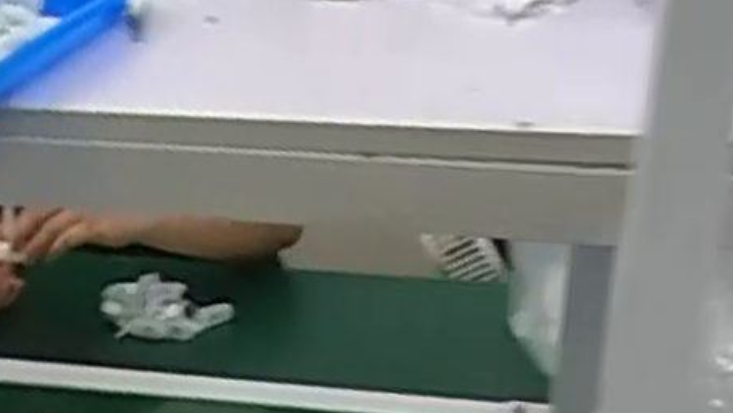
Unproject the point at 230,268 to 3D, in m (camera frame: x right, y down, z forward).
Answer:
(-0.127, 0.057, 1.076)

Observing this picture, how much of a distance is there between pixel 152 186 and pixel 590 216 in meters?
0.22

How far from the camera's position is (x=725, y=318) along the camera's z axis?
37.48 inches

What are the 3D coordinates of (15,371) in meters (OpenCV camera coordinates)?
(-0.308, 0.144, 1.000)

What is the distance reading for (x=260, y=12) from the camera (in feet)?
2.48

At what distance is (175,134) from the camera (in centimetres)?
57.5

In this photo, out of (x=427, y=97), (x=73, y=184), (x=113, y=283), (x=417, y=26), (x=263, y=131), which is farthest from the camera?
(x=113, y=283)

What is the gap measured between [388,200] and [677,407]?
1.701 ft

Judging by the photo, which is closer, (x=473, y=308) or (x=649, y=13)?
(x=649, y=13)

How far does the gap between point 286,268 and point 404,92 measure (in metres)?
0.33

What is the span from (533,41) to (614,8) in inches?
2.05

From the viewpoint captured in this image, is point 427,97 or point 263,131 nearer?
point 263,131

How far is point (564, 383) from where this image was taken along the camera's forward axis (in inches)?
38.41

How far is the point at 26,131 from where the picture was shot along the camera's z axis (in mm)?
583

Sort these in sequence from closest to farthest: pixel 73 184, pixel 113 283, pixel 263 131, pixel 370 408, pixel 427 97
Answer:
pixel 263 131
pixel 73 184
pixel 427 97
pixel 370 408
pixel 113 283

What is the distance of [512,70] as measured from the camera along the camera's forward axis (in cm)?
77.1

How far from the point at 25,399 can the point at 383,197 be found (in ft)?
1.89

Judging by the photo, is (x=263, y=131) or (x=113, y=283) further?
(x=113, y=283)

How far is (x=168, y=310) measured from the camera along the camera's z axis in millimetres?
1066

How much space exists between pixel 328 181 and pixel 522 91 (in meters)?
0.27

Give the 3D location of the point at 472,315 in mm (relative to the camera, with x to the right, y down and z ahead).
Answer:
(97, 101, 1088)

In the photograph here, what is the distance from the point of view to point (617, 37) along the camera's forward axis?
0.77 meters

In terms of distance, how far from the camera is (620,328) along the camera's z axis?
0.93m
